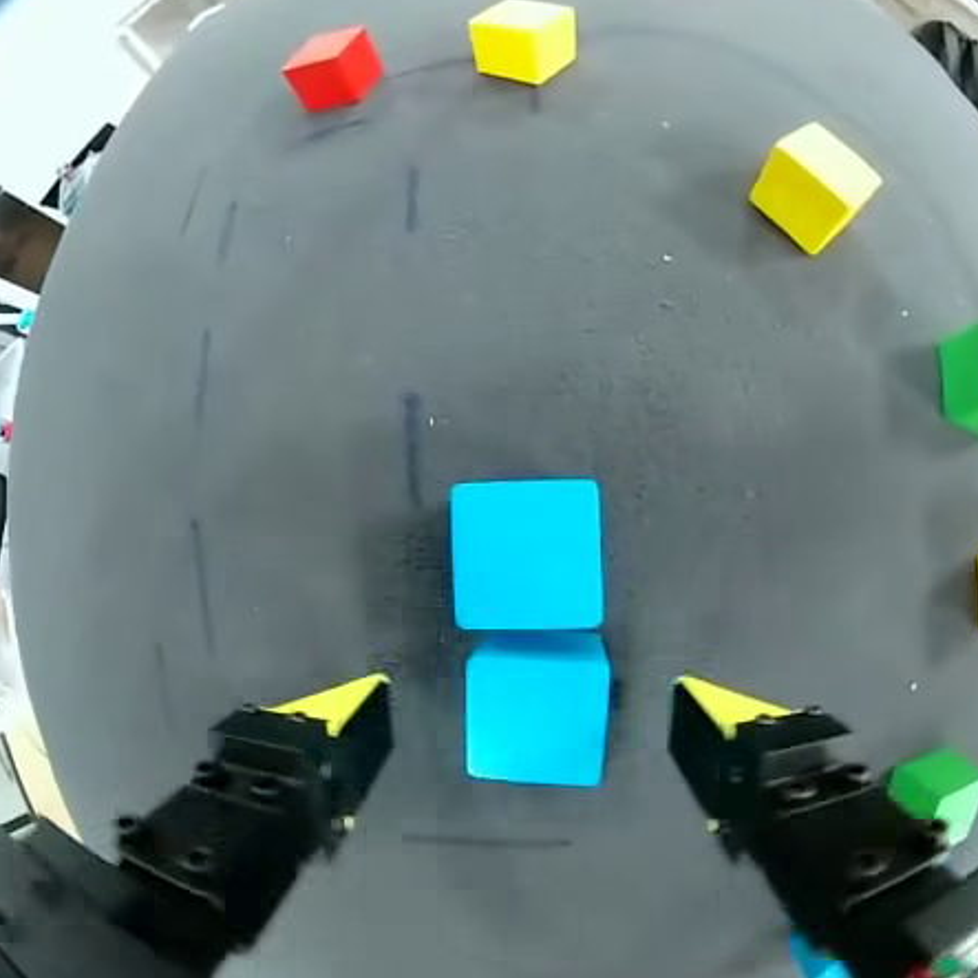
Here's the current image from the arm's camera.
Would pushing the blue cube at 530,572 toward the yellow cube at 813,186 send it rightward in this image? Yes
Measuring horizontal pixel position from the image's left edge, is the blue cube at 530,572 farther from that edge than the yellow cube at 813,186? No
